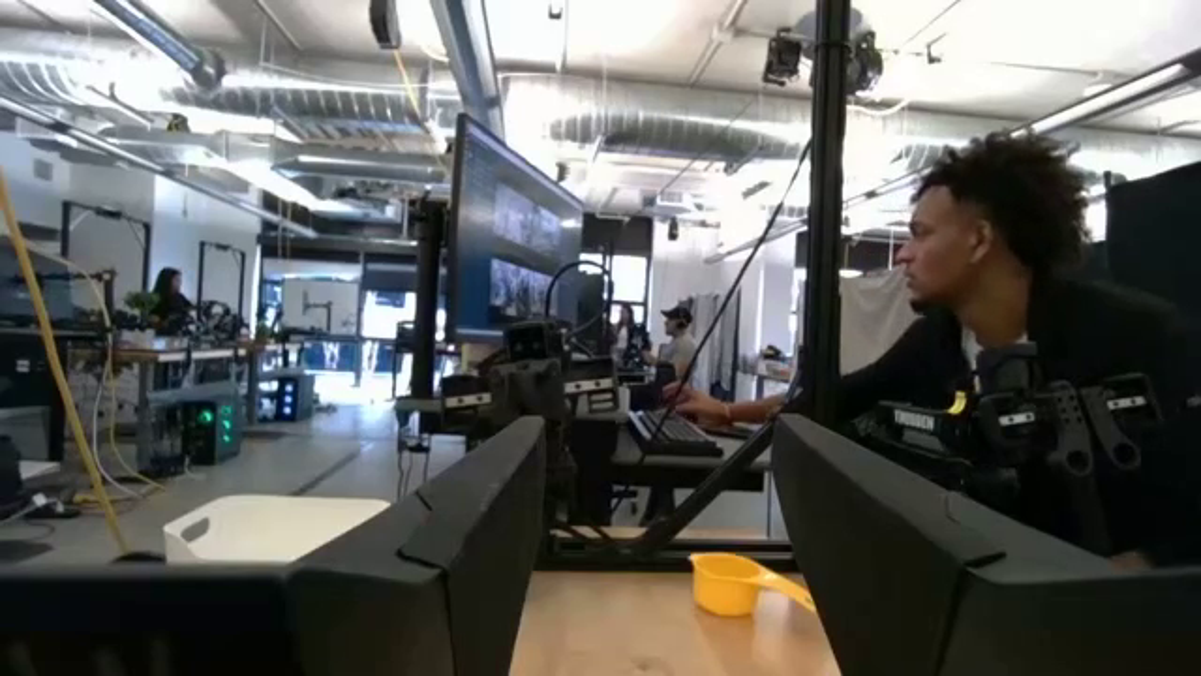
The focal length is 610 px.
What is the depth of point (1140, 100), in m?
3.544
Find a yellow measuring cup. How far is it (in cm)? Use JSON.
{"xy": [732, 579], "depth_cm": 64.8}
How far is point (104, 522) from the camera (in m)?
3.077
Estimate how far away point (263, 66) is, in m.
3.838
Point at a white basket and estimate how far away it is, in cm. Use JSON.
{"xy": [248, 528], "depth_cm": 69.1}
